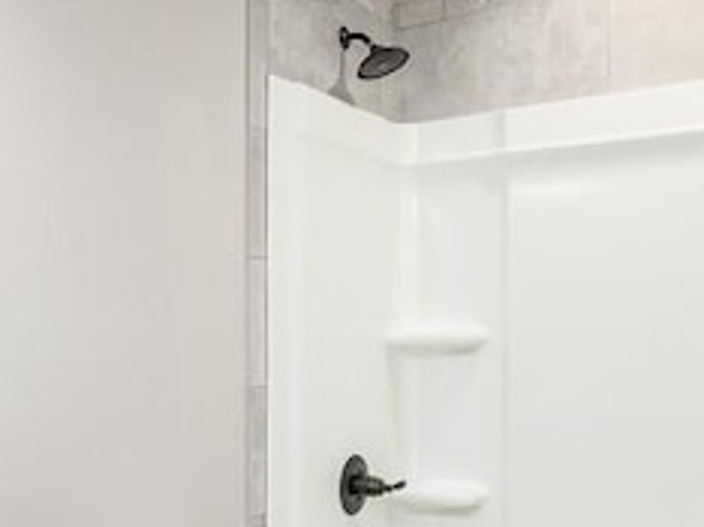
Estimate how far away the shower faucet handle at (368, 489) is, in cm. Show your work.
Opposite edges: (338, 484), (406, 484)
Physical size ≈ 18.4 cm
Size in pixels = 406 - 338 = 68 px
Focal length ≈ 860 px
Depth = focal length * physical size / size in pixels = 860 * 18.4 / 68 = 232.7 cm
